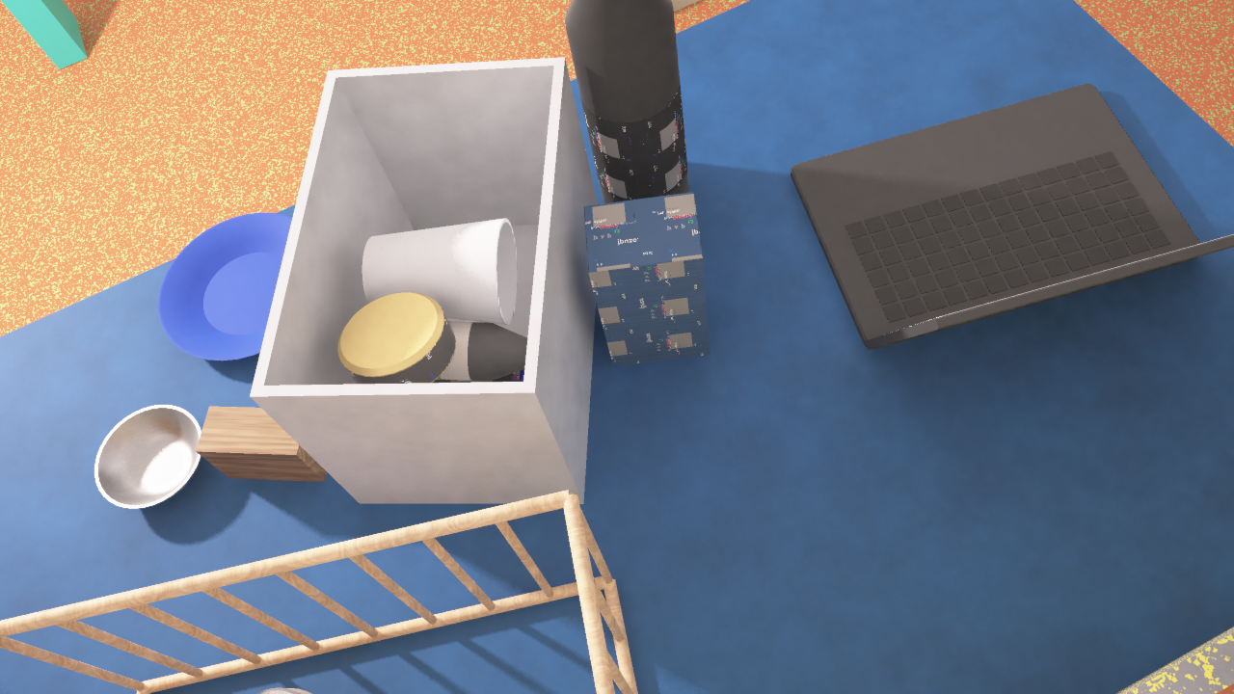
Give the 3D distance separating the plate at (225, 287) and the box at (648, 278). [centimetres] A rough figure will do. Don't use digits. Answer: forty-seven centimetres
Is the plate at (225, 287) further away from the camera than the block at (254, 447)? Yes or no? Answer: yes
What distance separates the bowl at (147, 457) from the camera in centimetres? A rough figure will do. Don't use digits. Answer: ninety-two centimetres
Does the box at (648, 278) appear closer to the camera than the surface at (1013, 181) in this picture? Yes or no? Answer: yes
